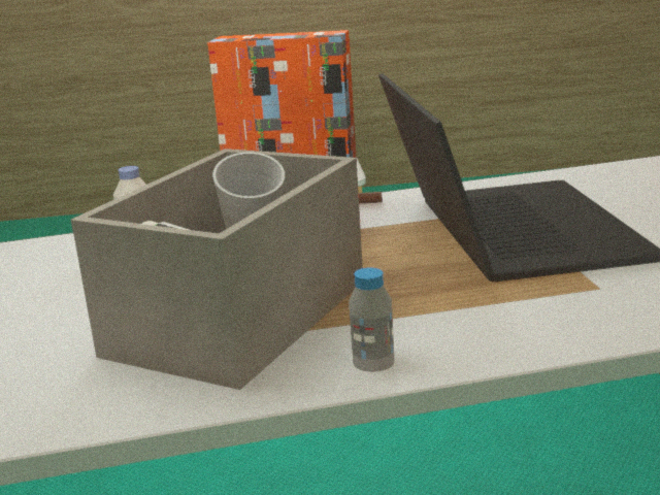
(1) Determine the distance from the laptop @ (513,212) to the point at (596,266). Answer in centimetres. Answer in a sentence.
Solution: It's about 22.1 centimeters.
(2) How far is the cup @ (246,182) located from the bottle @ (371,322)? Answer in centimetres. Tell me briefly.
Solution: Approximately 27.9 centimeters.
(3) What's the camera's distance to the cup @ (246,182)? Answer in centimetres. Tell me briefly.
Solution: Depth: 109.4 centimeters.
